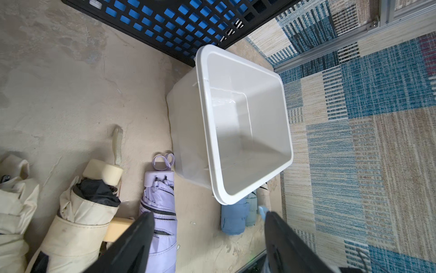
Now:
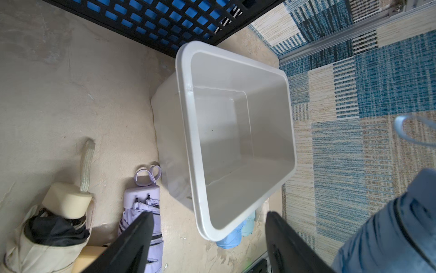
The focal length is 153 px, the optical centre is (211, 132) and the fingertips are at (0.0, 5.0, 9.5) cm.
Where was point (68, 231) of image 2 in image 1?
[108, 193]
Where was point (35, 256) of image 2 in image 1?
[85, 209]
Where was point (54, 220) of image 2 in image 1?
[98, 182]
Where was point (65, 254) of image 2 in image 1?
[105, 213]
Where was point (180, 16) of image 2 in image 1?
[193, 28]
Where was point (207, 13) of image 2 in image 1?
[216, 25]
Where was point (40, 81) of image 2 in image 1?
[82, 76]
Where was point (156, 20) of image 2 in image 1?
[174, 30]
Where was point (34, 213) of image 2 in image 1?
[77, 181]
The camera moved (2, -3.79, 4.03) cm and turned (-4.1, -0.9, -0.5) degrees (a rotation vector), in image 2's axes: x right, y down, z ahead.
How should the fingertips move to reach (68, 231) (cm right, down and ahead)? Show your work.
Same point in image 1: (108, 193)
Lens distortion: small
Without the rotation = (108, 193) rotated by (4.1, 0.9, 0.5) degrees = (113, 179)
Disparity in y = 179 - 231 = -52 px
Pixels from centre = 179 - 132 = 47 px
Depth = (focal length * move down - pixels from centre * move ahead) / disparity = (153 * (-3.79) - 47 * 4.03) / (-52) = (-579.87 - 189.41) / (-52) = -769.28 / (-52) = 14.8 cm
Right of the camera ~ -13.9 cm
Down from the camera ~ 9.1 cm
Offset = (right, down, depth) - fingertips = (-13.9, 9.1, 14.8) - (0.0, 5.0, 9.5) = (-13.9, 4.1, 5.3) cm
Between the fingers? no
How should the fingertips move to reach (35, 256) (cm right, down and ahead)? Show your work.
Same point in image 1: (85, 209)
Lens distortion: small
Without the rotation = (85, 209) rotated by (4.1, 0.9, 0.5) degrees = (92, 194)
Disparity in y = 194 - 256 = -62 px
Pixels from centre = 194 - 132 = 62 px
Depth = (focal length * move down - pixels from centre * move ahead) / disparity = (153 * (-3.79) - 62 * 4.03) / (-62) = (-579.87 - 249.86) / (-62) = -829.73 / (-62) = 13.4 cm
Right of the camera ~ -15.5 cm
Down from the camera ~ 10.3 cm
Offset = (right, down, depth) - fingertips = (-15.5, 10.3, 13.4) - (0.0, 5.0, 9.5) = (-15.5, 5.3, 3.9) cm
Between the fingers? no
